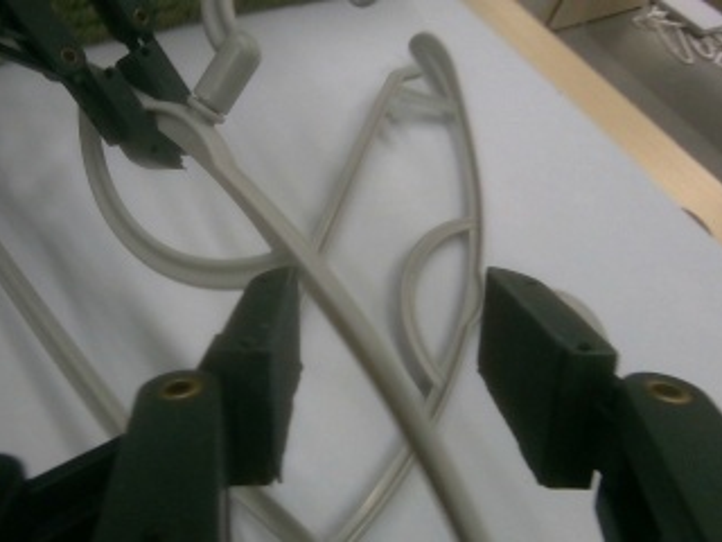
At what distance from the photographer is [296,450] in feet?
0.768

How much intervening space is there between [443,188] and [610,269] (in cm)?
12.3

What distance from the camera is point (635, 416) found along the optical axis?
64 mm

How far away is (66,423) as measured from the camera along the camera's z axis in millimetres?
219

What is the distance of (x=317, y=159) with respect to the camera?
0.328 meters

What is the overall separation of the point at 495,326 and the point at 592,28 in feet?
6.886

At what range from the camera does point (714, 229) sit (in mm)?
391

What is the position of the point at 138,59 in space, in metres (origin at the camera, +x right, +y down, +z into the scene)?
(-0.074, -0.070, 0.160)

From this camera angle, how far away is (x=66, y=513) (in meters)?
0.060

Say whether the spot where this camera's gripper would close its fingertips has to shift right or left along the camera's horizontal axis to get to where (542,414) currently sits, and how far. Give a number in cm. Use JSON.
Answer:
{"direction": "right", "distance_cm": 2.3}

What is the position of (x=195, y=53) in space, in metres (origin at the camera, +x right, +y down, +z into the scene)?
(-0.122, -0.160, 0.356)

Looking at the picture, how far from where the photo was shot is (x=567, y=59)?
477 mm

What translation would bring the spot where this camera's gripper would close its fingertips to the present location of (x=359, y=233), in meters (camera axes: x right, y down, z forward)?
(-0.006, -0.030, 0.192)

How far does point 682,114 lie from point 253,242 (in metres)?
1.840

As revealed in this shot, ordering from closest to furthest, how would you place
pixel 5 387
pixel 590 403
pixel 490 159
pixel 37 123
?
pixel 590 403, pixel 5 387, pixel 37 123, pixel 490 159

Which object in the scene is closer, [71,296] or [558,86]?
[71,296]

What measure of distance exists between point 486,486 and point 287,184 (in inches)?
8.16

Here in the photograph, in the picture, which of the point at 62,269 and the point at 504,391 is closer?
the point at 504,391

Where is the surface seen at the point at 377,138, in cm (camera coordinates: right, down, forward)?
(1.2, -9.4, 34.9)

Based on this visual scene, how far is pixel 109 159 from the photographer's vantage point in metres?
0.296

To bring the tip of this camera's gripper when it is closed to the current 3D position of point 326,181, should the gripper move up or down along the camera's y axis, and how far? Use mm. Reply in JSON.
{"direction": "up", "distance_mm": 65}

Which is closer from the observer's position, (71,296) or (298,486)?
(298,486)

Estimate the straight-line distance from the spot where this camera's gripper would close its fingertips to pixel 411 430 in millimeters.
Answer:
150

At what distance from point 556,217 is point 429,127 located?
0.112 m

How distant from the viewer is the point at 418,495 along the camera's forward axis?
9.23 inches

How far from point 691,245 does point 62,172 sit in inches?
16.63

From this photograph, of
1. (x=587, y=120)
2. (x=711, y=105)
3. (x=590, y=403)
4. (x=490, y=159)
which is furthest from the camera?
(x=711, y=105)
